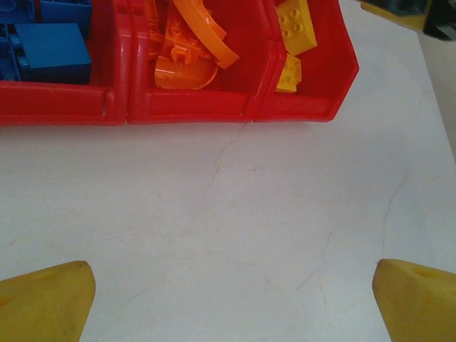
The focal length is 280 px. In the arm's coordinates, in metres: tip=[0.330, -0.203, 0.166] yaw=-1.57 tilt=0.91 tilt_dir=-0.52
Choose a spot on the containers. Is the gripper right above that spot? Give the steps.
Containers: pixel (189, 110)
Spot straight below the gripper: (130, 266)
Error right in the picture ~ 0.026 m
Error up in the picture ~ 0.122 m
Picture right, in the arm's axes = (cos(yaw), sin(yaw)) = (cos(-1.57), sin(-1.57)) = (0.001, -1.000)
Picture up, in the arm's axes = (-sin(yaw), cos(yaw)) = (1.000, 0.001)
Move = error right * picture right + error up * picture up = 0.026 * (0.001, -1.000) + 0.122 * (1.000, 0.001) = (0.122, -0.026) m
New position = tip + move = (0.330, -0.203) + (0.122, -0.026) = (0.452, -0.229) m
Length of the move = sqrt(0.122**2 + (-0.026)**2) = 0.125 m
Lined up (within 0.02 m)? 0.125 >= 0.02, so no
